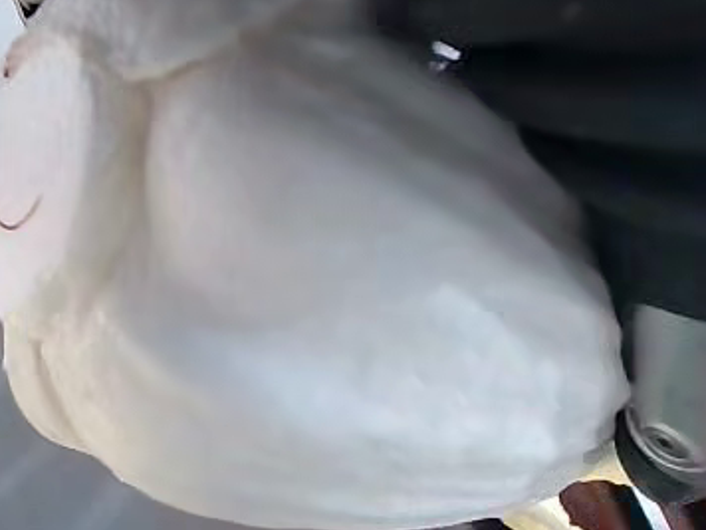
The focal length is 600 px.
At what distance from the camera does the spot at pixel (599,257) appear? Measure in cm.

7 cm

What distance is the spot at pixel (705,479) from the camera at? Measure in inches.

3 in

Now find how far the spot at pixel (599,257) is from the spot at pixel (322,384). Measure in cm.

3 cm

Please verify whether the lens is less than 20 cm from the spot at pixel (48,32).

Yep

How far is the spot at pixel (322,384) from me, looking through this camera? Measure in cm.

7 cm

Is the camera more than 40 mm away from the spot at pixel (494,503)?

Yep

